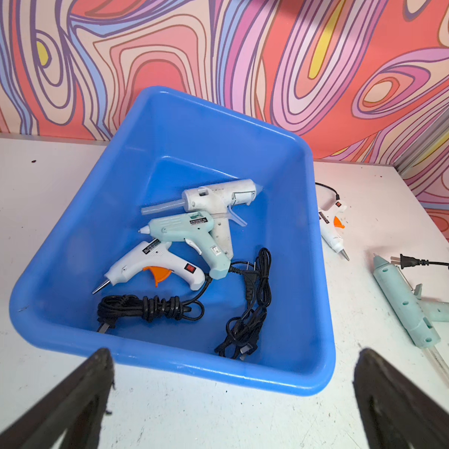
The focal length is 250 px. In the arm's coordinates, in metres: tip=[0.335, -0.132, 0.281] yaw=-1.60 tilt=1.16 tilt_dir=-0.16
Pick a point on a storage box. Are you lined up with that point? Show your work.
Storage box: at (90, 218)
Going straight down, the gripper lands at: (168, 411)
Error right in the picture ~ -0.123 m
Error up in the picture ~ 0.161 m
Picture right, in the arm's axes = (cos(yaw), sin(yaw)) = (cos(-1.60), sin(-1.60)) = (-0.029, -1.000)
Picture up, in the arm's axes = (-sin(yaw), cos(yaw)) = (1.000, -0.029)
Move = error right * picture right + error up * picture up = -0.123 * (-0.029, -1.000) + 0.161 * (1.000, -0.029) = (0.165, 0.118) m
Goal = tip + move = (0.335, -0.132) + (0.165, 0.118) = (0.500, -0.014) m
Distance to move = sqrt(0.165**2 + 0.118**2) = 0.203 m
Lined up (within 0.02 m)? 0.203 >= 0.02, so no
